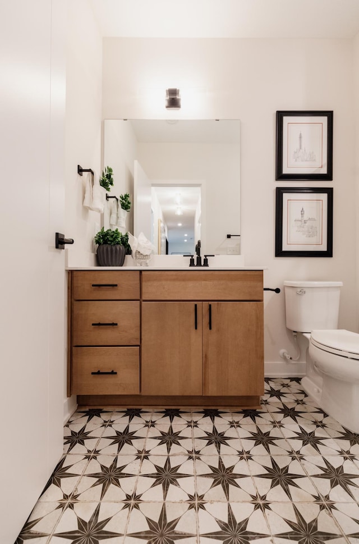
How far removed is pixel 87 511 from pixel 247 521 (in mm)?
539

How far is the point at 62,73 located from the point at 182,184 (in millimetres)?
1172

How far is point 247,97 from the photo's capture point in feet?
7.75

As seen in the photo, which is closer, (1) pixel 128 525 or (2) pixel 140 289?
(1) pixel 128 525

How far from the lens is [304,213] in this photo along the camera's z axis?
2365mm

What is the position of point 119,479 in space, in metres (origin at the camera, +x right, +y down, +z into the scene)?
(-0.24, 0.82, 1.20)

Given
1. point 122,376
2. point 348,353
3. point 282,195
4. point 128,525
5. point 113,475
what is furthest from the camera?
point 282,195

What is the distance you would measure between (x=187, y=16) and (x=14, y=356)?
248 cm

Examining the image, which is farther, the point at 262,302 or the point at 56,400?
the point at 262,302

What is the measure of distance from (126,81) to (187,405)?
7.88 feet

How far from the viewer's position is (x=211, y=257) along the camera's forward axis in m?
2.33

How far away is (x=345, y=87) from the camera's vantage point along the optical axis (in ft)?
7.76

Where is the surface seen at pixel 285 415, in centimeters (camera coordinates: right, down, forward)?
(61, 82, 173)

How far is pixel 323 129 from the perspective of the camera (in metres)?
2.36

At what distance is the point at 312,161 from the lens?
236cm

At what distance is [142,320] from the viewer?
69.5 inches

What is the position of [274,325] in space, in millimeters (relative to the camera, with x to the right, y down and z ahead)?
(743, 419, 2377)

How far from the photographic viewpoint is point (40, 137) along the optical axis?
107 cm

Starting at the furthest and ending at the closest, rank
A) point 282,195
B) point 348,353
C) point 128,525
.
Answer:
point 282,195
point 348,353
point 128,525

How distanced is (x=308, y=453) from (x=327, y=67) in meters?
2.67

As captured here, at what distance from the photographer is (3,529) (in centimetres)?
83

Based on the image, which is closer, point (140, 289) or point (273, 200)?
point (140, 289)

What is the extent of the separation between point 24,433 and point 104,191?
5.01 ft
